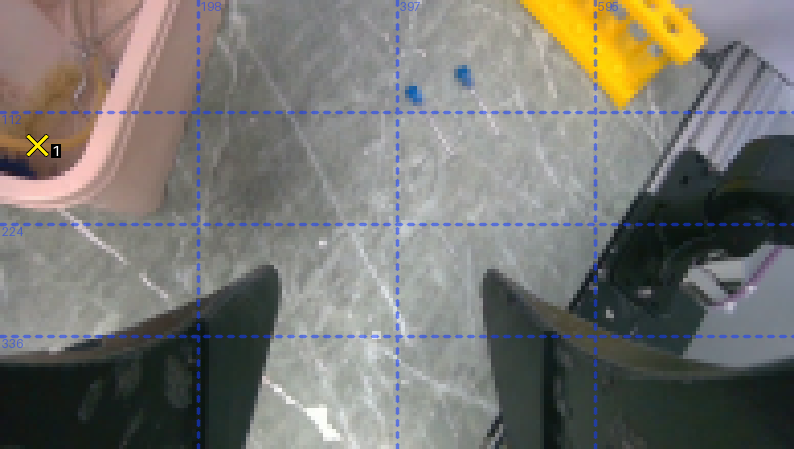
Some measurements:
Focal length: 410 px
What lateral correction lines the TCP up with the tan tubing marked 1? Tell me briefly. 224 mm left to line up with the tan tubing marked 1.
